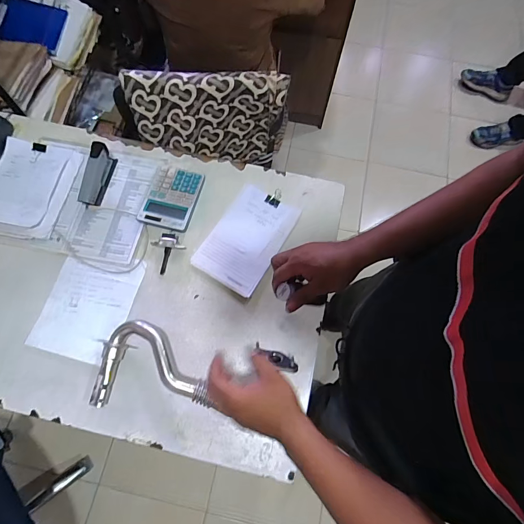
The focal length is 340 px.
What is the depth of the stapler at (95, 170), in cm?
71.9
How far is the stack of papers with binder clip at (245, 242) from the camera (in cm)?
71.2
